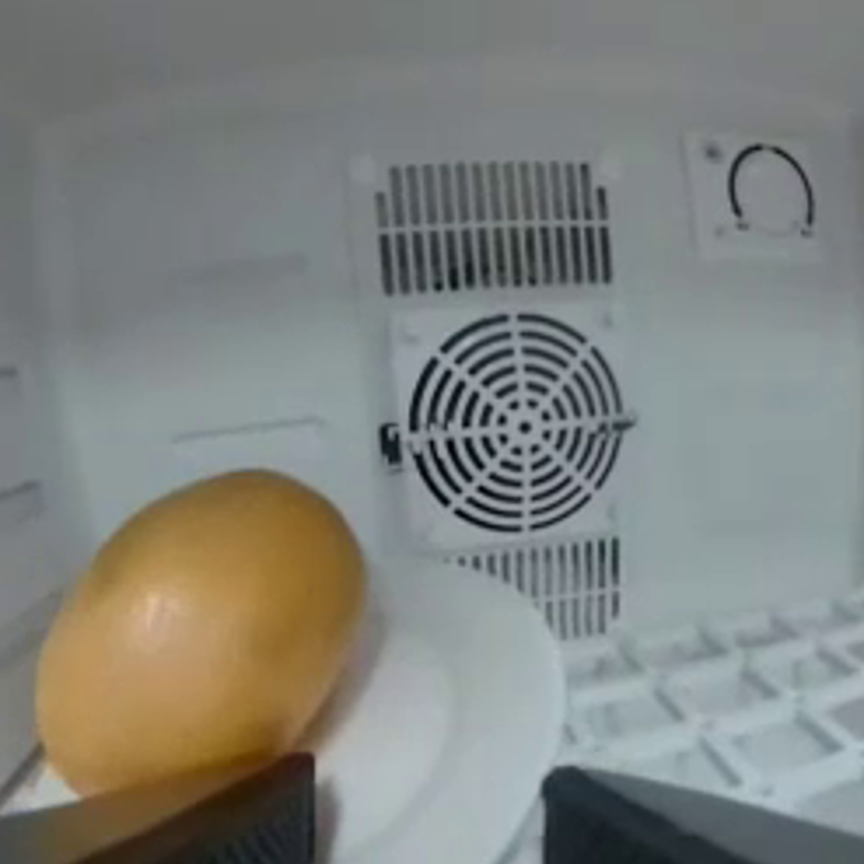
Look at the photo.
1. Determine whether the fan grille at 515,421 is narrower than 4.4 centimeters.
no
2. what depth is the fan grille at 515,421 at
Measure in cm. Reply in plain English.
Looks like 18.9 centimeters.
